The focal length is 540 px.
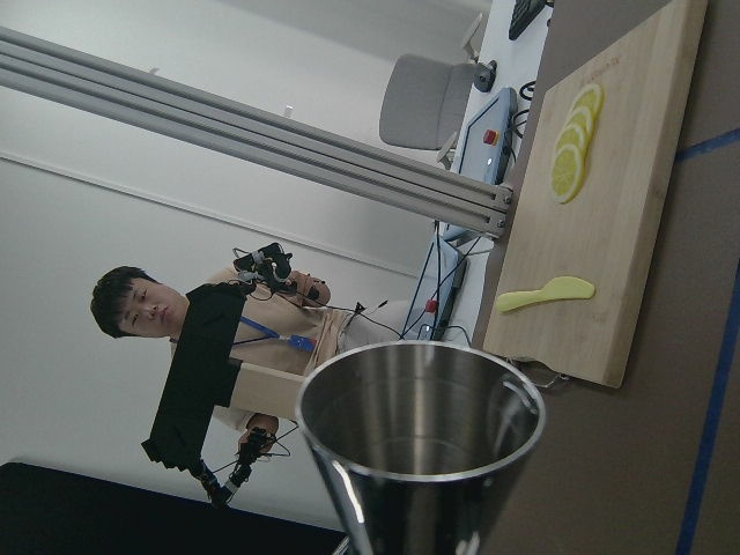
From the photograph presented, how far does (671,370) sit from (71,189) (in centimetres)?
262.0

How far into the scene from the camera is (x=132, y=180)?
247.3cm

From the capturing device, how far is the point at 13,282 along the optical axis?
7.744ft

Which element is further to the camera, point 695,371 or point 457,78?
point 457,78

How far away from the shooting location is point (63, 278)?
2396mm

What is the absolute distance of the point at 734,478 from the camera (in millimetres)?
299

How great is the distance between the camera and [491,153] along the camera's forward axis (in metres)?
1.067

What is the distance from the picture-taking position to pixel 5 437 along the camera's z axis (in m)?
2.302

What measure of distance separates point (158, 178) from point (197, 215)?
0.789 ft

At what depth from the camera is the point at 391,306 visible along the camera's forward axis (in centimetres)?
154.5

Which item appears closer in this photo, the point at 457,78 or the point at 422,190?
the point at 422,190

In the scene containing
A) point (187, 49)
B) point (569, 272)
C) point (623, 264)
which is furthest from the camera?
point (187, 49)

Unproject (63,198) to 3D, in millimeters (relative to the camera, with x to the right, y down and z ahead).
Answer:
(-1383, -370, 2414)

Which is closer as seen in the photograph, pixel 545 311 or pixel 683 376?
pixel 683 376

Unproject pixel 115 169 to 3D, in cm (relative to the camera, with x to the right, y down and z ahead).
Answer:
(-117.0, -50.9, 246.1)

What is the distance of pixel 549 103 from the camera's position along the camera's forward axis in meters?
0.639

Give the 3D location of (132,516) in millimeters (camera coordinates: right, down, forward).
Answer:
(-1017, 1008, 2291)

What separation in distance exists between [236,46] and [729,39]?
2.577 meters

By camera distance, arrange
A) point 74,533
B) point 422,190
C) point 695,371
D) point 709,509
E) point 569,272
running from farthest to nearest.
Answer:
point 74,533, point 422,190, point 569,272, point 695,371, point 709,509

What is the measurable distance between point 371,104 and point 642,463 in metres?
2.578

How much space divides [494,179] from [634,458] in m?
0.738

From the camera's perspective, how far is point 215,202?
254.3 cm

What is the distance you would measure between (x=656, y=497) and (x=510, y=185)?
17.77 inches
